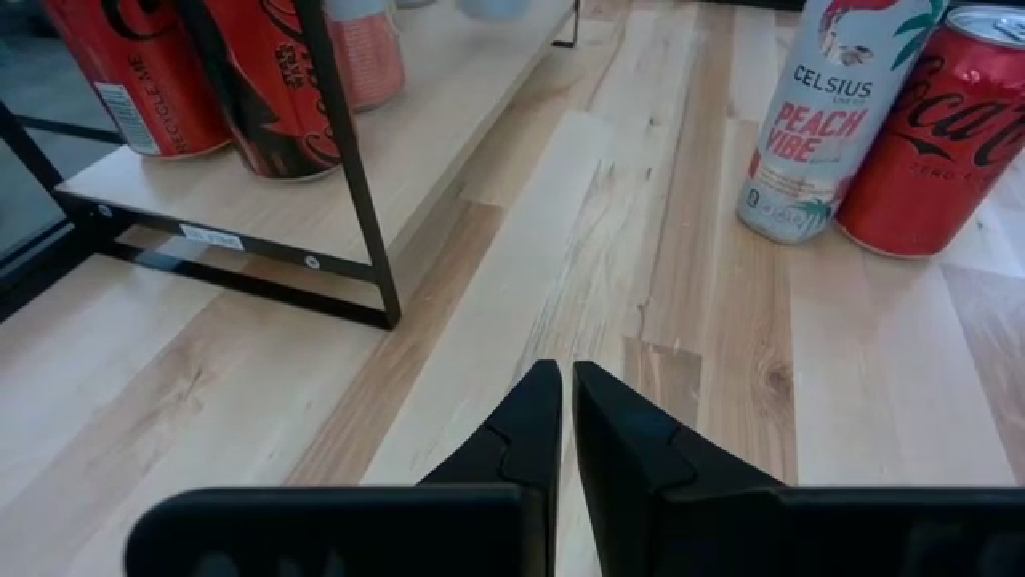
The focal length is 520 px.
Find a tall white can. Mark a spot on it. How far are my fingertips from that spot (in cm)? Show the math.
Where the fingertips would meet: at (565, 384), depth: about 11.0 cm
Tall white can: at (859, 39), depth: about 23.0 cm
Forward = object depth - fingertip depth = 23.0 - 11.0 = 12.0 cm
Right of the fingertips: about 14.4 cm
Down from the fingertips: about -13.3 cm
Total distance = sqrt(forward^2 + right^2 + down^2) = sqrt(12.0^2 + 14.4^2 + (-13.3)^2) = 23.0 cm
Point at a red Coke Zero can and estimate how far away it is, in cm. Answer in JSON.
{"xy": [247, 31], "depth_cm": 22.6}
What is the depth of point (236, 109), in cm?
25.0
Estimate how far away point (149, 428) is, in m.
0.230
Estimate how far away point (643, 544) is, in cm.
6.4
